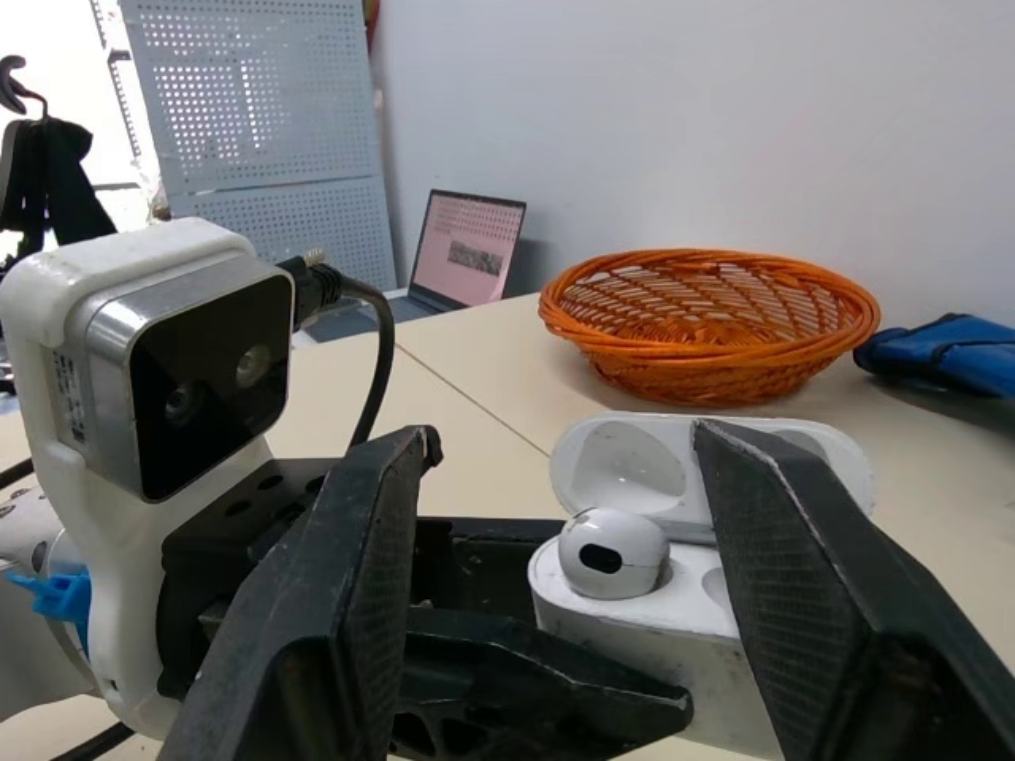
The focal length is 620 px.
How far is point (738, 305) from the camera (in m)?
0.67
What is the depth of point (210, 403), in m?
0.13
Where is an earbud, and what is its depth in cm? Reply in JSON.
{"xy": [614, 554], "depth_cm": 9.9}
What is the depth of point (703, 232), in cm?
79.1
